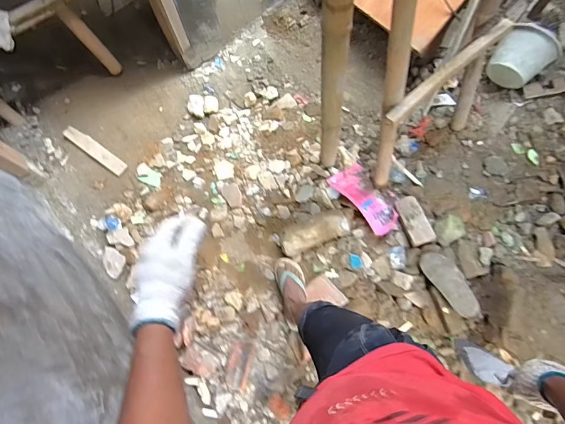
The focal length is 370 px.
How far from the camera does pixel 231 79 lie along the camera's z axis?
185.9 centimetres

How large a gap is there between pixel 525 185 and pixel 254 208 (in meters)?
1.187

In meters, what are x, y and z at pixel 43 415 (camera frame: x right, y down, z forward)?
(-0.488, 0.416, 0.740)

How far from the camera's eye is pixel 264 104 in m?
1.821

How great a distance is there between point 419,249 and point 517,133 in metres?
0.723

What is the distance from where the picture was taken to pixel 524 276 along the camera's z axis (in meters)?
1.531

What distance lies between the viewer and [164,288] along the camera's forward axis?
0.471 meters

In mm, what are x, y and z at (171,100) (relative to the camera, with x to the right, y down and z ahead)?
(-552, -552, 1823)

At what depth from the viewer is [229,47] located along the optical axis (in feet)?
6.213

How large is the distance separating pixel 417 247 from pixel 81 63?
187.9 cm

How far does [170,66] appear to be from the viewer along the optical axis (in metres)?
1.859

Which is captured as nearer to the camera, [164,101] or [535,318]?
[535,318]

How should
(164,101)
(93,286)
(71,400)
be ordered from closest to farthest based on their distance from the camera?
(71,400) < (93,286) < (164,101)

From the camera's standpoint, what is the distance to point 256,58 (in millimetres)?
1912

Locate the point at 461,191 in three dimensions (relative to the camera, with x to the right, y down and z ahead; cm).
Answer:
(78.3, -8.9, 166.5)

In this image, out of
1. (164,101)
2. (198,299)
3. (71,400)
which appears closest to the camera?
(71,400)

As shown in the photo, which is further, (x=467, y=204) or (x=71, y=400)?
(x=467, y=204)

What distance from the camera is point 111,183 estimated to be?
1.700 meters

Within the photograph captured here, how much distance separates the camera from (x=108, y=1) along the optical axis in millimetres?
1966

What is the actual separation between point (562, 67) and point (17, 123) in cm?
261.6

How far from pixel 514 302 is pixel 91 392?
58.45 inches

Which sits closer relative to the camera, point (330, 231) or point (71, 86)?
point (330, 231)

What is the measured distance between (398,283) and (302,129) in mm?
815
